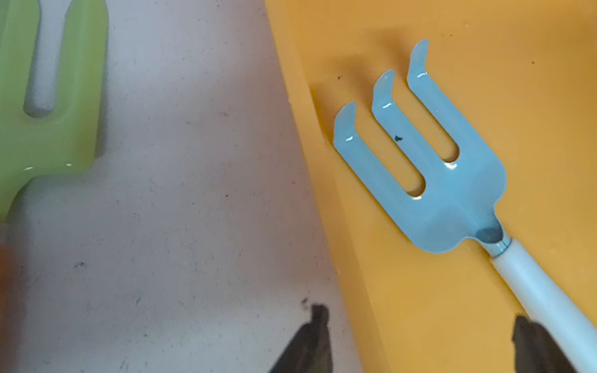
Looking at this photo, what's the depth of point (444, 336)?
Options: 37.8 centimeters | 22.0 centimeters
22.0 centimeters
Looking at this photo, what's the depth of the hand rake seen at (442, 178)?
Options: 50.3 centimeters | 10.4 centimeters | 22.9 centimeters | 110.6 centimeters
22.9 centimeters
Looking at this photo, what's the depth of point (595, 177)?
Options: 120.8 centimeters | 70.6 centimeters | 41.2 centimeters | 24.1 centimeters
24.1 centimeters
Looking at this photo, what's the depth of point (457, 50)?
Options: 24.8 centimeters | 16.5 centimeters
24.8 centimeters
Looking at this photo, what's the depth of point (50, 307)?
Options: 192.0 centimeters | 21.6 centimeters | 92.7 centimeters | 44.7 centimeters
21.6 centimeters
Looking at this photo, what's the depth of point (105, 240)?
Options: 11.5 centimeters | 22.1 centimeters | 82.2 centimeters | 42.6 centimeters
22.1 centimeters
